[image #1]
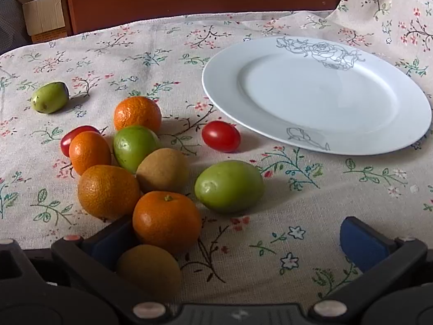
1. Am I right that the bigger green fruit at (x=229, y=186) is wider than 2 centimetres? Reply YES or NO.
YES
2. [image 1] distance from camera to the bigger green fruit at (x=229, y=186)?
15.0 centimetres
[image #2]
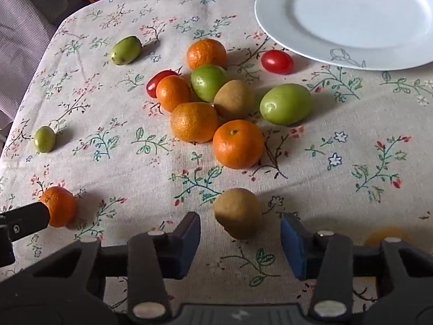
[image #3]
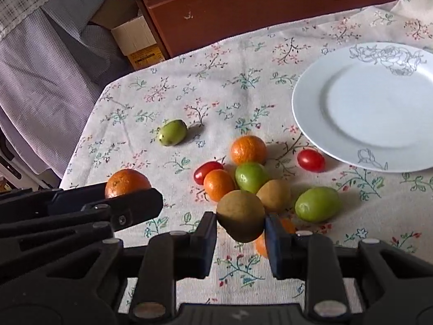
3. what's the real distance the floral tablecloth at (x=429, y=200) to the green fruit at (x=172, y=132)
27.2 centimetres
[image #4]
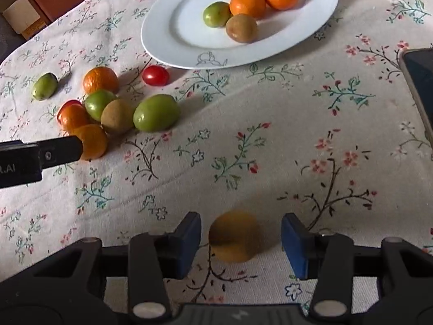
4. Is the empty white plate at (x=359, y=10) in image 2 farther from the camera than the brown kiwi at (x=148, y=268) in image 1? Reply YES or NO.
YES
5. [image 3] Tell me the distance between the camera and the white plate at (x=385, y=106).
29.4 centimetres
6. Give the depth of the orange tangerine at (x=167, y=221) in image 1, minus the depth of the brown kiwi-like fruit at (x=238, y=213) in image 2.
-2.6 centimetres
